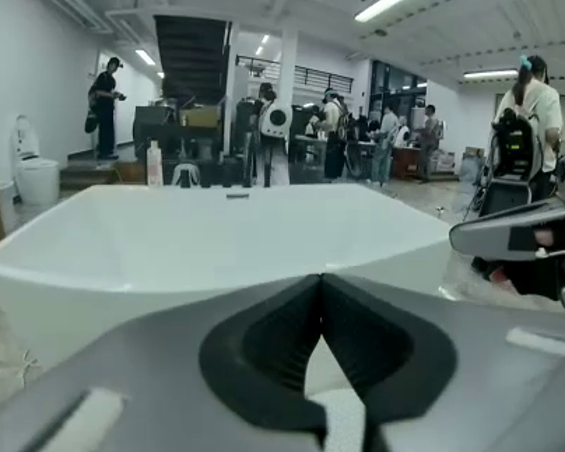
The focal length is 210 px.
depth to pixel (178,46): 3.05 m
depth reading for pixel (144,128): 2.52 m
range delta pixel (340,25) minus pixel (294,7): 0.38 m
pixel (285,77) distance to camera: 3.02 m
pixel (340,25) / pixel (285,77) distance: 1.53 m
